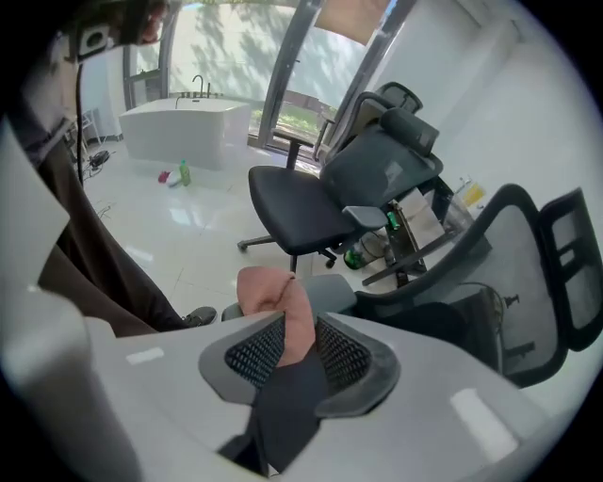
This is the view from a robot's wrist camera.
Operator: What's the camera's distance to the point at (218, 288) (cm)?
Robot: ~73.2 centimeters
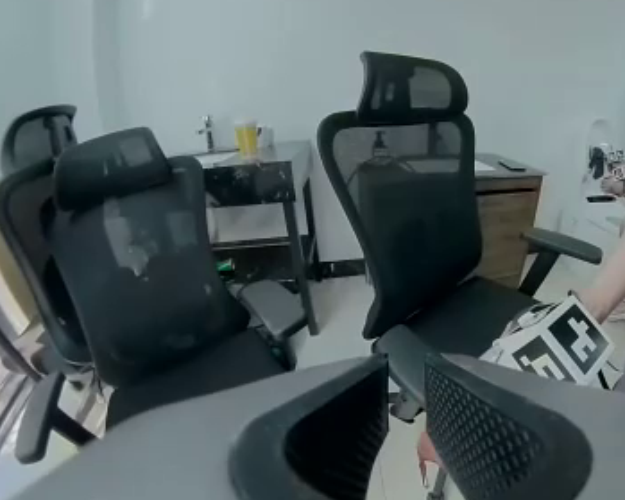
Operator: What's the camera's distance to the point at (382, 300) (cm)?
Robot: ~64.3 centimeters
